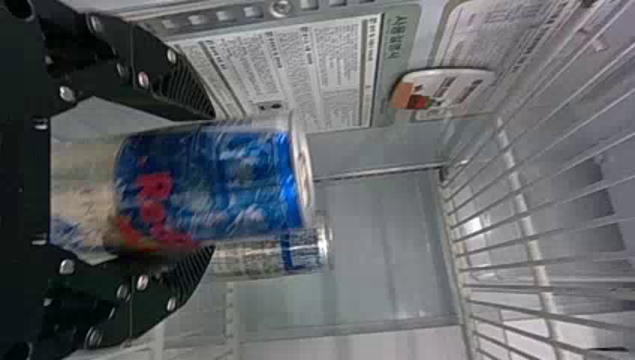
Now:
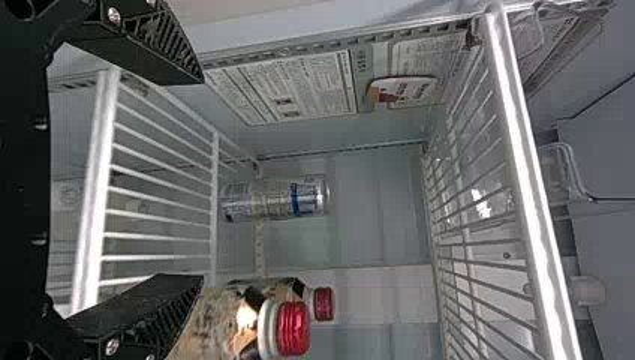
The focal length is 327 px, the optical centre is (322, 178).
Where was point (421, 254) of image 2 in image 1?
[443, 309]
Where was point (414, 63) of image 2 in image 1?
[470, 46]
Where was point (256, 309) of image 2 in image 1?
out of view
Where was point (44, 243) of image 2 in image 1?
on the gripper
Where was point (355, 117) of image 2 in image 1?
[365, 133]
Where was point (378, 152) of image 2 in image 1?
[382, 180]
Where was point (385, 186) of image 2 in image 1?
[393, 223]
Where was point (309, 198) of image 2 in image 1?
[307, 248]
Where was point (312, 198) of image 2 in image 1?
[311, 248]
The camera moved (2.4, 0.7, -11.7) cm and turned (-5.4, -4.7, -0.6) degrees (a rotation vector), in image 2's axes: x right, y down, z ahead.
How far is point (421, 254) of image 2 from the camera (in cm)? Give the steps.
In image 1: (443, 309)
Lens distortion: small
Without the rotation = (443, 309) rotated by (5.4, 4.7, 0.6) degrees = (469, 280)
Shift in x = 469 - 421 = 48 px
Pixels from centre = 469 - 322 = 147 px
Depth = (focal length × move right - pixels from centre × move ahead) / shift = (327 × 2.4 - 147 × (-11.7)) / 48 = (784.8 - (-1719.9)) / 48 = 2504.7 / 48 = 52.2 cm
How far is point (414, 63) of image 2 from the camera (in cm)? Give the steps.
In image 1: (470, 46)
Lens distortion: small
Without the rotation = (470, 46) rotated by (5.4, 4.7, 0.6) degrees = (513, 4)
Shift in x = 513 - 414 = 99 px
Pixels from centre = 513 - 322 = 191 px
Depth = (focal length × move right - pixels from centre × move ahead) / shift = (327 × 2.4 - 191 × (-11.7)) / 99 = (784.8 - (-2234.7)) / 99 = 3019.5 / 99 = 30.5 cm
